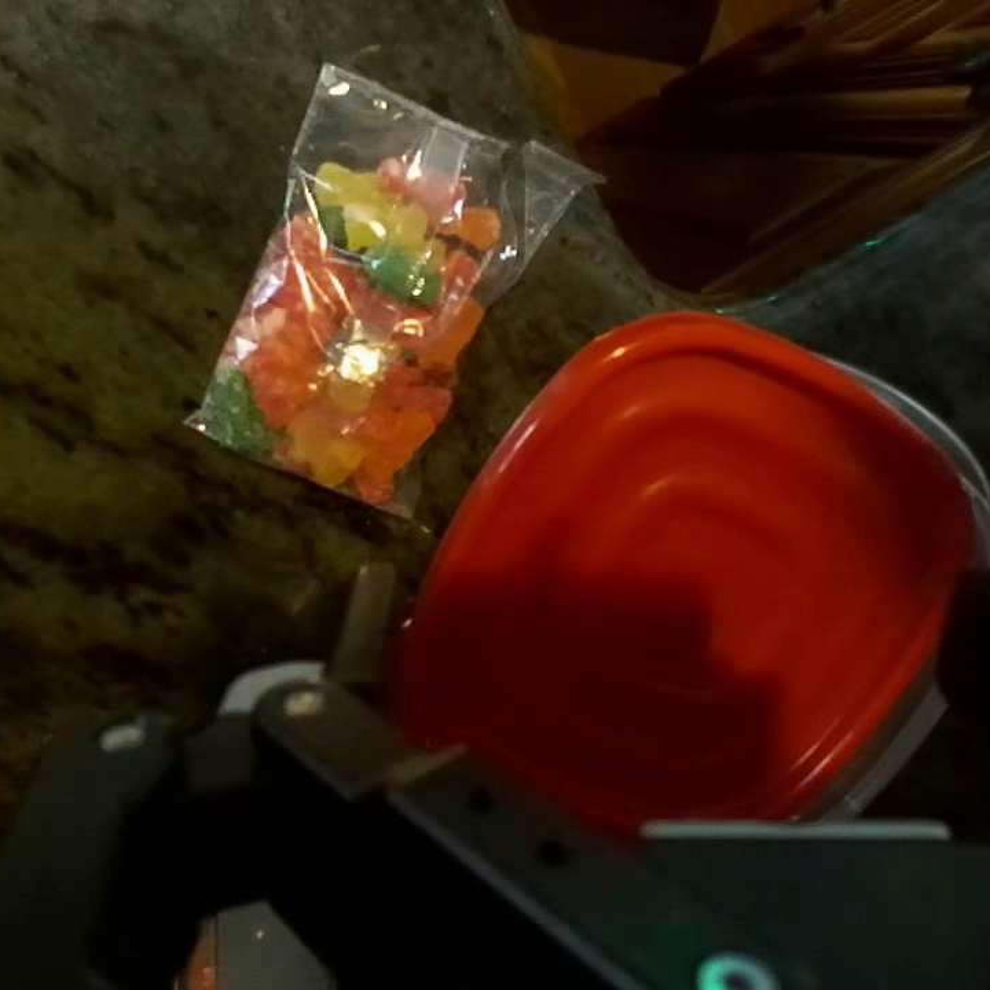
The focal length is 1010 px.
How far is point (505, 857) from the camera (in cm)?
8.4
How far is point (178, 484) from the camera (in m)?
0.360
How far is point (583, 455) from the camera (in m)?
0.275
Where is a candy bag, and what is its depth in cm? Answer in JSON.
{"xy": [424, 201], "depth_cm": 31.7}
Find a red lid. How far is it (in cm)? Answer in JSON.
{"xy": [674, 634], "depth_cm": 30.2}
